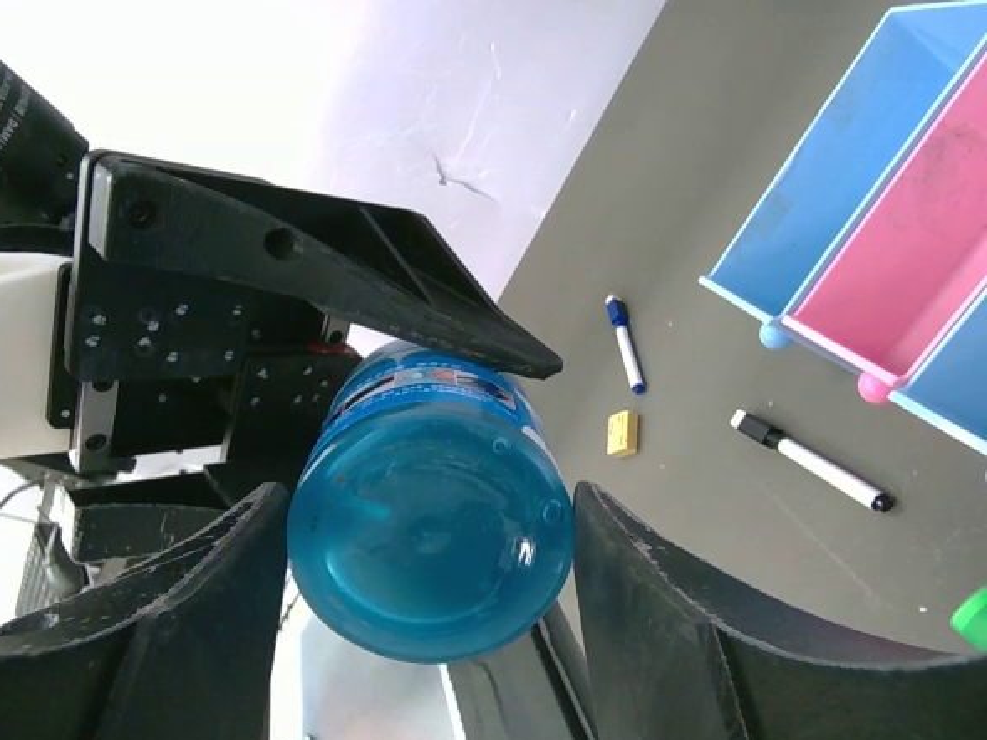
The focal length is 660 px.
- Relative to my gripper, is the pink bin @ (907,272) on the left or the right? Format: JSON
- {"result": "right"}
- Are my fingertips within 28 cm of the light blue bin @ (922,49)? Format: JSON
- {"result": false}
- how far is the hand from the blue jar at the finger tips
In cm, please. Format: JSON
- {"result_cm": 0.8}
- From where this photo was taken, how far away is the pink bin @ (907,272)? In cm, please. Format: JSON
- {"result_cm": 33.0}
